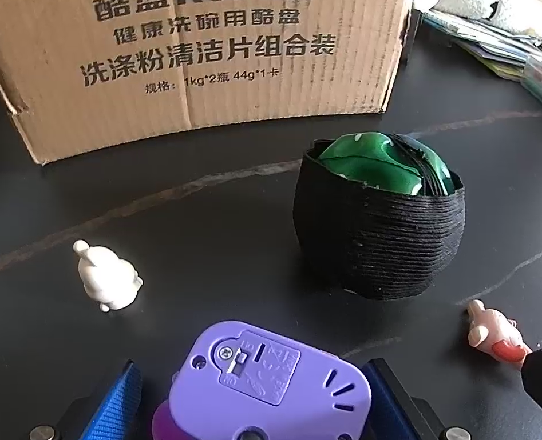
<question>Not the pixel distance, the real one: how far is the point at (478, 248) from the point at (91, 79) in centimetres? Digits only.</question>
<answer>21.8</answer>
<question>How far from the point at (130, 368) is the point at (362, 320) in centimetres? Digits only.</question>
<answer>8.9</answer>
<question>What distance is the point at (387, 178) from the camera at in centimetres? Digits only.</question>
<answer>10.1</answer>
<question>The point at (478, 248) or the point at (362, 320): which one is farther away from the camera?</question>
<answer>point at (478, 248)</answer>
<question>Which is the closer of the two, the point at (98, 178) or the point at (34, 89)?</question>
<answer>point at (34, 89)</answer>
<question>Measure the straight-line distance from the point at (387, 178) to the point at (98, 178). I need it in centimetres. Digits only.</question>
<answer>15.6</answer>
